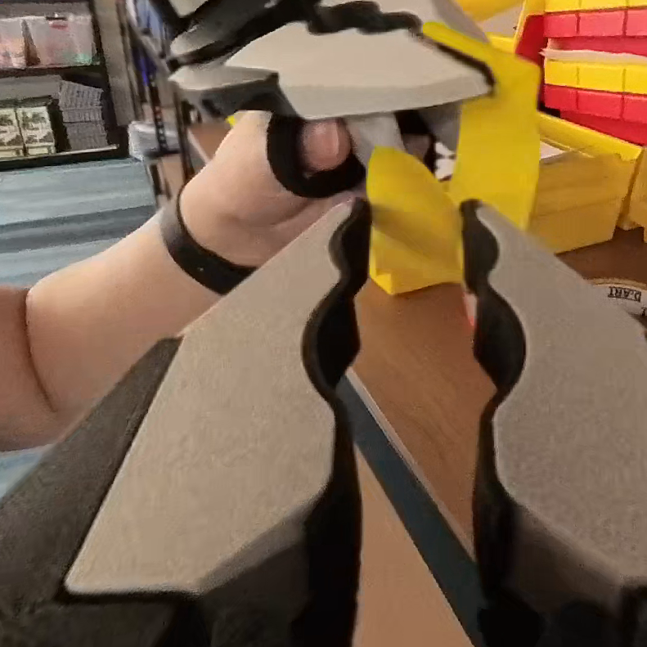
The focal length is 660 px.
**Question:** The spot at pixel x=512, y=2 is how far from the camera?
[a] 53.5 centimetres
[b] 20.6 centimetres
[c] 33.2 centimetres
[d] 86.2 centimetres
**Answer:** [d] 86.2 centimetres

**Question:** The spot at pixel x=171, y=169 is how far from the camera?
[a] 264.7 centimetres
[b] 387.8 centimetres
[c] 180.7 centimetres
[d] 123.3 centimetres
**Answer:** [a] 264.7 centimetres

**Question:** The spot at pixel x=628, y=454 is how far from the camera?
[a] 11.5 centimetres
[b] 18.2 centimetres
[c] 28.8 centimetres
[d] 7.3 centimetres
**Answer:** [d] 7.3 centimetres

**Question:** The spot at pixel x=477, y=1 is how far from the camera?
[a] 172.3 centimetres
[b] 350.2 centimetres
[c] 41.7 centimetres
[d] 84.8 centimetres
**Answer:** [d] 84.8 centimetres

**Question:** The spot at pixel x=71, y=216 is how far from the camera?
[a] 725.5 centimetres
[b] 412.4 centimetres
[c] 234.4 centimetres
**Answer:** [b] 412.4 centimetres

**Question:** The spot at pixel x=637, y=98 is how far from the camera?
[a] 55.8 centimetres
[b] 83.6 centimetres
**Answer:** [a] 55.8 centimetres

